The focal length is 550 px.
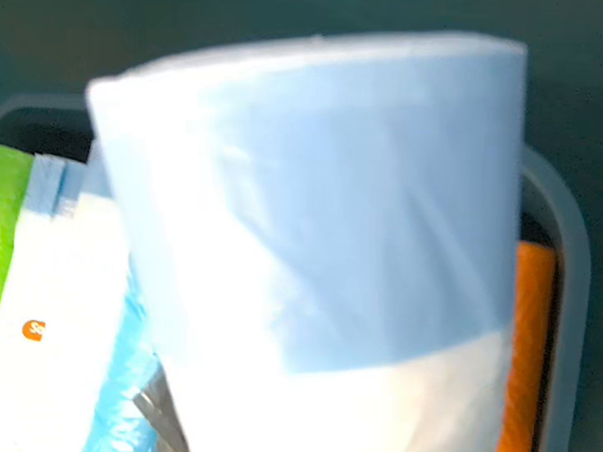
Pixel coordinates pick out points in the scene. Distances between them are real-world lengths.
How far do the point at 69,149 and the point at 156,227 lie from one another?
0.330 metres

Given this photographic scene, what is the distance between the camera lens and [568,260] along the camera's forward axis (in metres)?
0.182

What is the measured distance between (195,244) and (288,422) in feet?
0.068

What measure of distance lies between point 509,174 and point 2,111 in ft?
1.119

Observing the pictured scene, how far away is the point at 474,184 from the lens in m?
0.060

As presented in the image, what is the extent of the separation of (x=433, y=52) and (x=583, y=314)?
153 millimetres

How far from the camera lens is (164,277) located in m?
0.062

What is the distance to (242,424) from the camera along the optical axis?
0.061 meters

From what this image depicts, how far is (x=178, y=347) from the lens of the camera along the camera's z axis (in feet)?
0.208

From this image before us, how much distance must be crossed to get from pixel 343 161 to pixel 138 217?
24mm

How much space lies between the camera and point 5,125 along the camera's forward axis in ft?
1.128

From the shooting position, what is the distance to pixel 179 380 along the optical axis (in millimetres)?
65

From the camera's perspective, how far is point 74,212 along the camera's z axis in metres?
0.280

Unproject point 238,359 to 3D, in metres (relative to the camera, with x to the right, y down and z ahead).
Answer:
(-0.007, 0.014, 0.059)

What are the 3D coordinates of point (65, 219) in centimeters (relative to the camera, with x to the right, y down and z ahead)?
(-11.9, -0.2, 28.7)

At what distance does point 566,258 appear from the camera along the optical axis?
183mm

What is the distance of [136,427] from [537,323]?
0.173 m

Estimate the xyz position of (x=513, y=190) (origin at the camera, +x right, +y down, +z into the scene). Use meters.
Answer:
(0.026, -0.004, 0.066)
